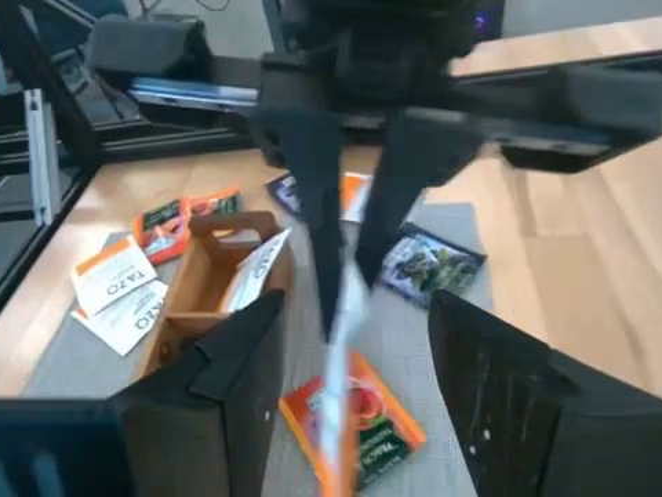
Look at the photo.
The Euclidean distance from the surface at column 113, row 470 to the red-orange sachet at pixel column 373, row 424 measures 10.3 inches.
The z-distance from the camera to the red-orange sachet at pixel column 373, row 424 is 10.9 inches.
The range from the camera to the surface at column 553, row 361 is 2.9 inches.
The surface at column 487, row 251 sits 14.1 inches from the camera.
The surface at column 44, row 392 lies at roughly 13.3 inches from the camera.
